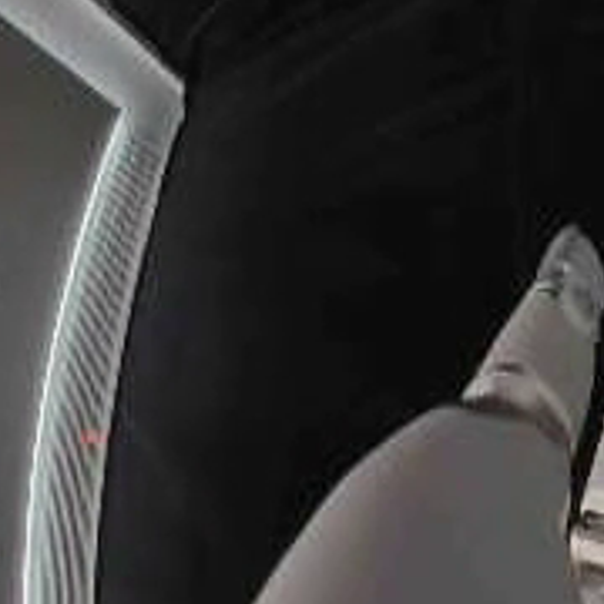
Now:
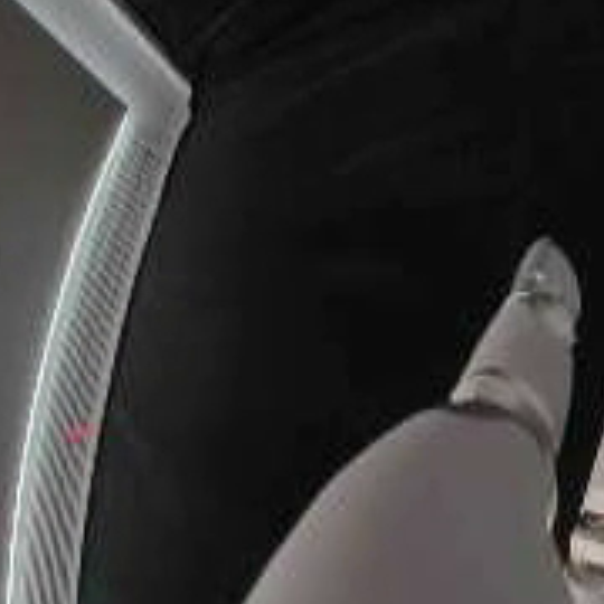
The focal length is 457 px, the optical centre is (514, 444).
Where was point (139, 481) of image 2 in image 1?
[149, 487]
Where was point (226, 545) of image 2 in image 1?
[236, 548]
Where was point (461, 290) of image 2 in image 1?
[465, 273]
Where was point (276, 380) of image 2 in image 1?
[280, 378]
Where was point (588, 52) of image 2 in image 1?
[589, 16]
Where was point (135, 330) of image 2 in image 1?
[139, 335]
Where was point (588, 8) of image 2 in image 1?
out of view
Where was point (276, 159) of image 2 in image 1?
[272, 150]
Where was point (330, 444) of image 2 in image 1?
[336, 441]
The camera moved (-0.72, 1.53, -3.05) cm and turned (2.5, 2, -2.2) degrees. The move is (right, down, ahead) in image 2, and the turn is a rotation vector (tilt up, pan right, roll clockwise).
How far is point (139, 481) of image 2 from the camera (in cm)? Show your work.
Same point in image 1: (149, 487)
Lens distortion: too large to triangulate
Depth ≈ 94.9 cm
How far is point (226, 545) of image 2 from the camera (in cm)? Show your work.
Same point in image 1: (236, 548)
Lens distortion: too large to triangulate
Depth ≈ 80.8 cm
